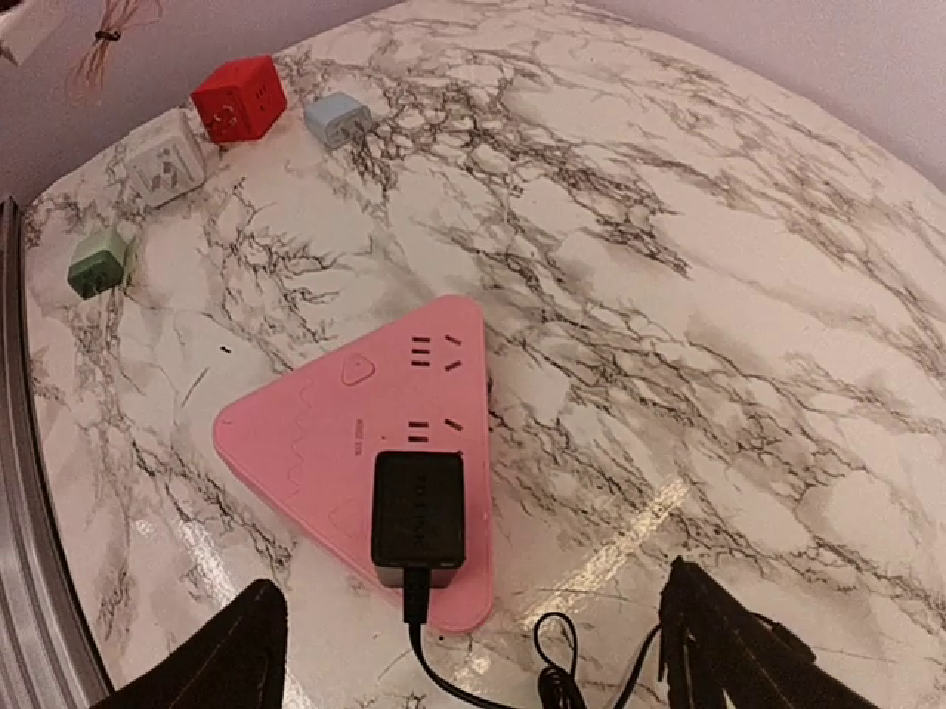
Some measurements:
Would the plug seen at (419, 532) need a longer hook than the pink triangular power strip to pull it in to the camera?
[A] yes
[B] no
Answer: B
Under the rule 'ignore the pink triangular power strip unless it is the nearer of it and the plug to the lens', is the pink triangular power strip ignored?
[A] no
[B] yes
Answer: B
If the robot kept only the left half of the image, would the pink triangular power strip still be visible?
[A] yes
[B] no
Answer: A
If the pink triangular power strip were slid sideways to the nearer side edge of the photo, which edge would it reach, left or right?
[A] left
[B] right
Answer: A
